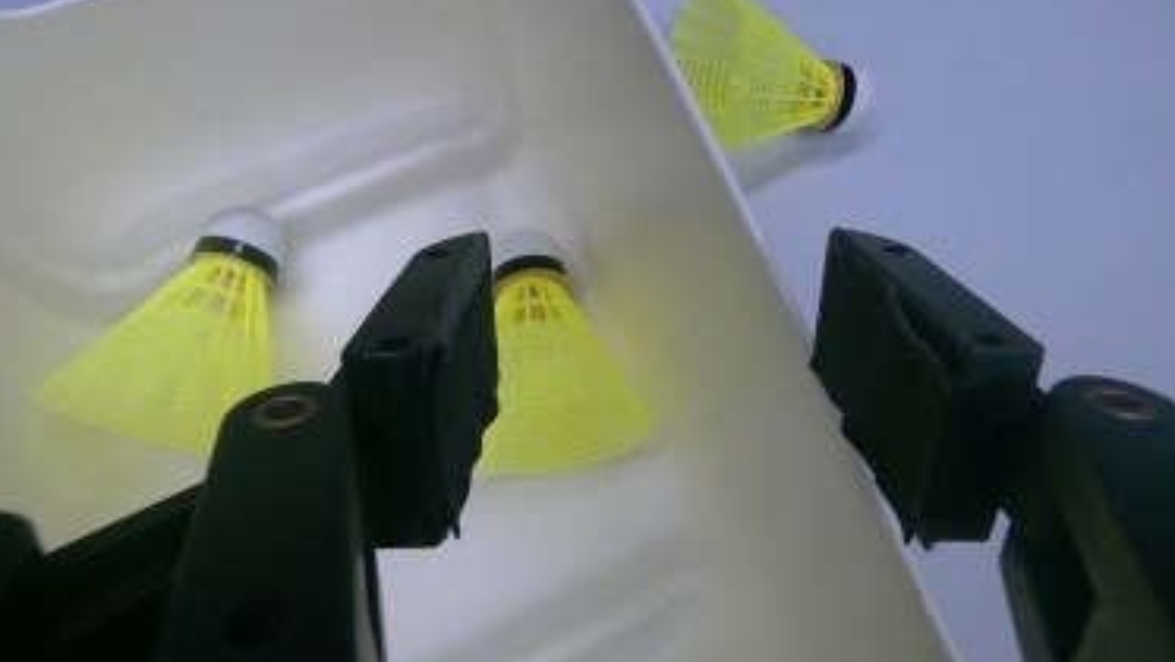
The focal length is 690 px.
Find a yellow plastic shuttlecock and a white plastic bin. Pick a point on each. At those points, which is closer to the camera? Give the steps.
Yellow plastic shuttlecock: at (152, 383), depth: about 19.4 cm
White plastic bin: at (404, 86), depth: about 26.4 cm
Compare the depths: 19.4 < 26.4
Closer to the camera: yellow plastic shuttlecock
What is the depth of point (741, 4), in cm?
23.3
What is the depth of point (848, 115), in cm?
26.2
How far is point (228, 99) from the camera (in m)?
0.24
